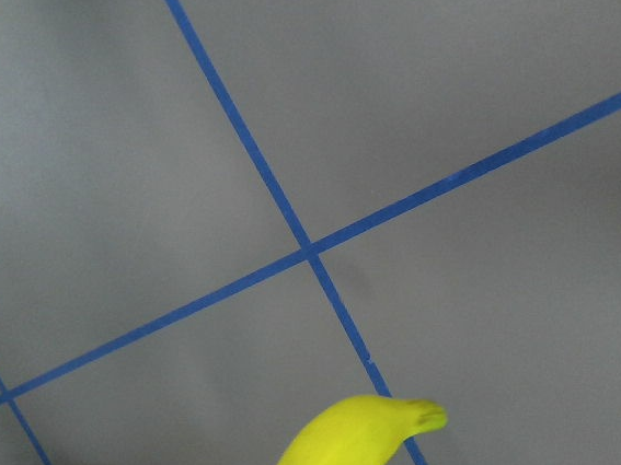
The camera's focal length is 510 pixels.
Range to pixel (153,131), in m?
0.429 meters
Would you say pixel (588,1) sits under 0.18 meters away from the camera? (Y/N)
N
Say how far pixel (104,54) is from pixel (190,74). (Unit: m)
0.082 meters
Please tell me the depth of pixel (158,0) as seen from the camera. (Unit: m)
0.399 meters
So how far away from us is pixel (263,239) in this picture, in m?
0.423 meters
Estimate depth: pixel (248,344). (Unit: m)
0.452 meters
